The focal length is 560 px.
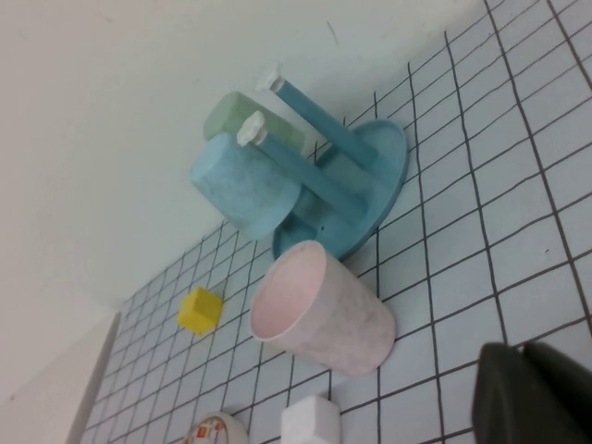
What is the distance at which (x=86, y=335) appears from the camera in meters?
1.073

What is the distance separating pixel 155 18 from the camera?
2.085 feet

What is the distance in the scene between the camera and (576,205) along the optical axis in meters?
0.353

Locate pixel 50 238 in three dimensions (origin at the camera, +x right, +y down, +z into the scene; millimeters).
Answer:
(-383, 14, 906)

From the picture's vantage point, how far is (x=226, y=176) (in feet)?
1.627

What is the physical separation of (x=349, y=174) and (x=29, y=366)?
91.9 cm

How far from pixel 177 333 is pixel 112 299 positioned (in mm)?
326

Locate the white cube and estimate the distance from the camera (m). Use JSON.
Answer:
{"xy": [314, 422], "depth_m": 0.385}

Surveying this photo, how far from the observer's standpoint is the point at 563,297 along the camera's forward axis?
325 mm

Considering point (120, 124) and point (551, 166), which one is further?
point (120, 124)

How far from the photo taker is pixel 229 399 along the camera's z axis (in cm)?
53.9

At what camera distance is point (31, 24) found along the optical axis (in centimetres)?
65.1

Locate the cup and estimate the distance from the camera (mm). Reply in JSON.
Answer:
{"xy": [320, 309], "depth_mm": 370}

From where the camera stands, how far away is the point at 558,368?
99mm

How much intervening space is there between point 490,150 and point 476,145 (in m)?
0.019

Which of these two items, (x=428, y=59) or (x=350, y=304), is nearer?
(x=350, y=304)

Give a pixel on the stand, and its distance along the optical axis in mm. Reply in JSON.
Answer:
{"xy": [384, 176], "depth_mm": 545}

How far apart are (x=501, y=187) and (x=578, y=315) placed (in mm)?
130

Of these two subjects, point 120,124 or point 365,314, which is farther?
point 120,124

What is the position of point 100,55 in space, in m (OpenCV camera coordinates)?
(-0.224, -0.208, 0.672)
